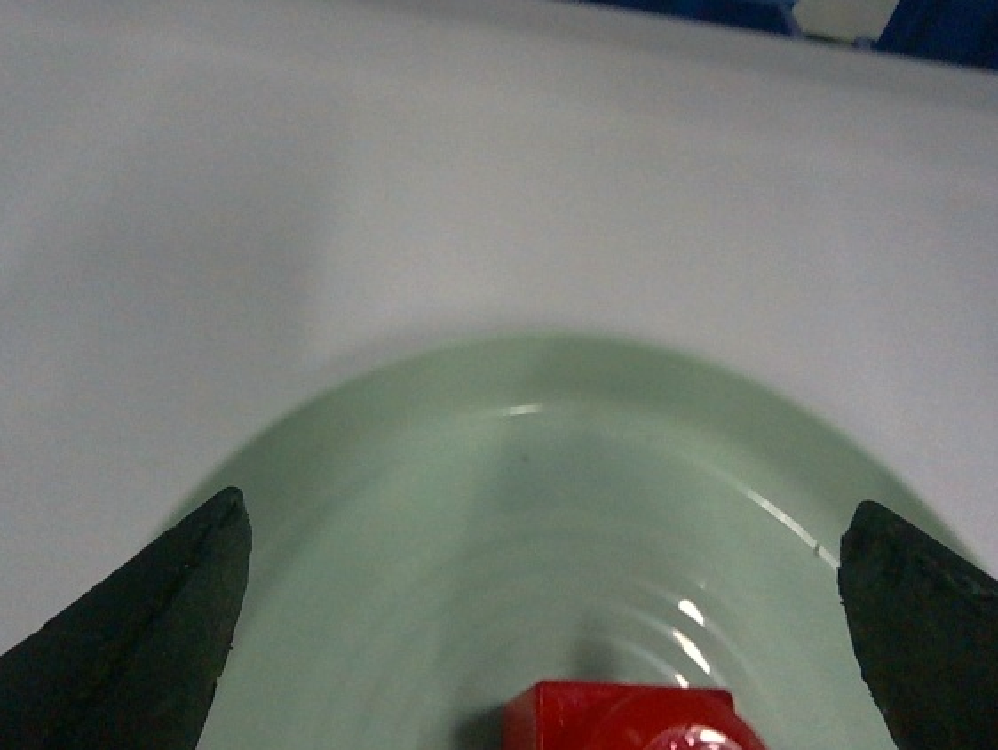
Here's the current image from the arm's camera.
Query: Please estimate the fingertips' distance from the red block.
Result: 4.1 cm
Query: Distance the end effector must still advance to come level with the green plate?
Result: 3.8 cm
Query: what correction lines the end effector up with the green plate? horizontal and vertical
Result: left by 0.8 cm / down by 3.7 cm
